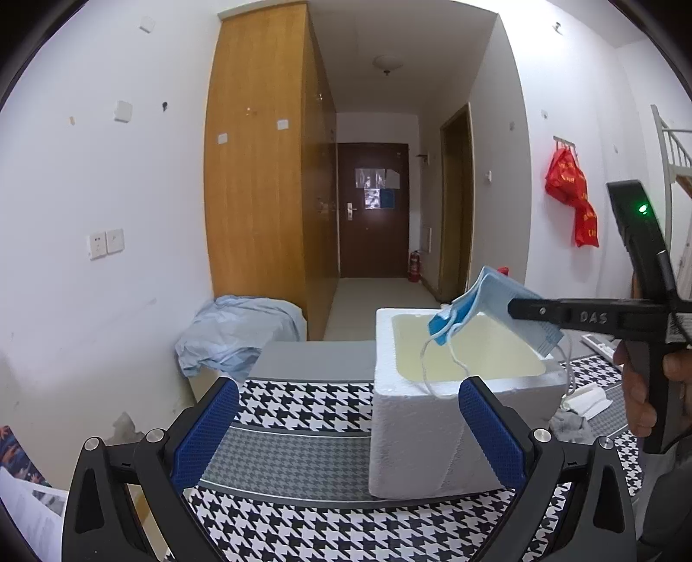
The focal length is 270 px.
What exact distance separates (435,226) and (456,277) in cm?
67.7

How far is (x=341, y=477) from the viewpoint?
267 mm

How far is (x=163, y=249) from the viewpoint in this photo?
0.99 m

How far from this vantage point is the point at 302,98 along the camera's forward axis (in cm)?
112.7

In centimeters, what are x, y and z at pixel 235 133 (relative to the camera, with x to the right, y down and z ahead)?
(-63.0, -93.8, 118.1)

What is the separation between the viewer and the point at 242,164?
49.07 inches

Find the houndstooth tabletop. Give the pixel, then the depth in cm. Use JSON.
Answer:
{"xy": [302, 402], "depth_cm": 40.5}

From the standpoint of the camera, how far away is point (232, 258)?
1430 millimetres

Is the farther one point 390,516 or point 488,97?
point 488,97

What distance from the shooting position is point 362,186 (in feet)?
11.87

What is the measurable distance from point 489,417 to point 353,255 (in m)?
3.94

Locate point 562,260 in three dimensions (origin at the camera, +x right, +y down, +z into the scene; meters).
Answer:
(1.326, -0.251, 1.238)

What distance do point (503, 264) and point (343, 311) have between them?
66.24 inches

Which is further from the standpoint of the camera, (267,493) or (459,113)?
(459,113)

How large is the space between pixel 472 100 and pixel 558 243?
138.1cm

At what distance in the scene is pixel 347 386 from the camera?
0.44 meters

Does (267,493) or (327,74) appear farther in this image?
(327,74)

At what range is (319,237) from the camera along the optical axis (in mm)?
2034
